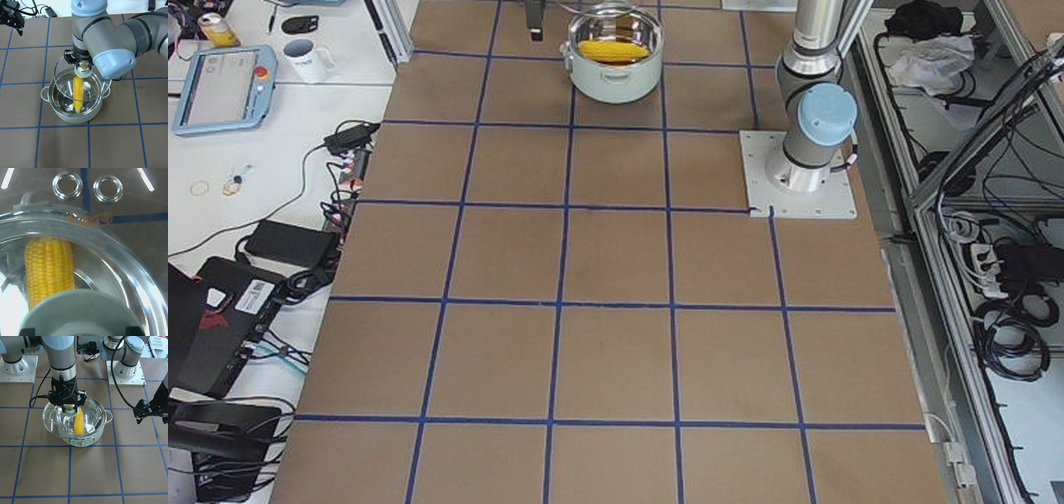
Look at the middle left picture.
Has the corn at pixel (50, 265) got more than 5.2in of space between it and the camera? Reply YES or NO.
YES
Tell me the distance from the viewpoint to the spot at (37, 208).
~22.7cm
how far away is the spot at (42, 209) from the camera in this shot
~23.0cm
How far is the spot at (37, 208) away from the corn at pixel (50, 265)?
~8.0cm
